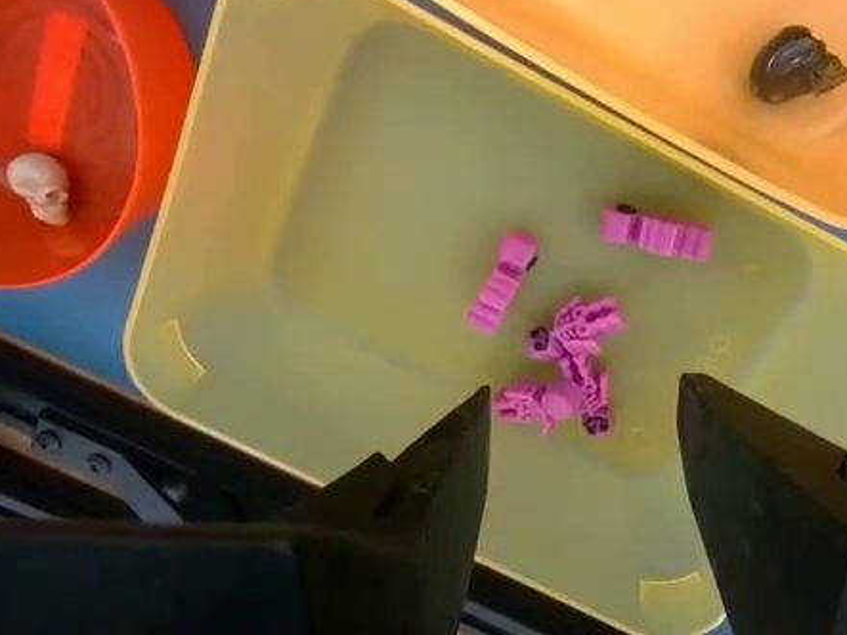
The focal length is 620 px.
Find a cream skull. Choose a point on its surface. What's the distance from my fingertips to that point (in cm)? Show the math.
Where the fingertips would meet: pixel (569, 405), depth: about 11.0 cm
Cream skull: pixel (37, 175), depth: about 20.7 cm
Ahead = object depth - fingertip depth = 20.7 - 11.0 = 9.7 cm
Right of the fingertips: about -17.1 cm
Down from the fingertips: about -6.0 cm
Straight-line distance = sqrt(ahead^2 + right^2 + down^2) = sqrt(9.7^2 + (-17.1)^2 + (-6.0)^2) = 20.6 cm
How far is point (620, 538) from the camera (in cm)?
21.6
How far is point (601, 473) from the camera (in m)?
0.240
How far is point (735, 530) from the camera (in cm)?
8.2
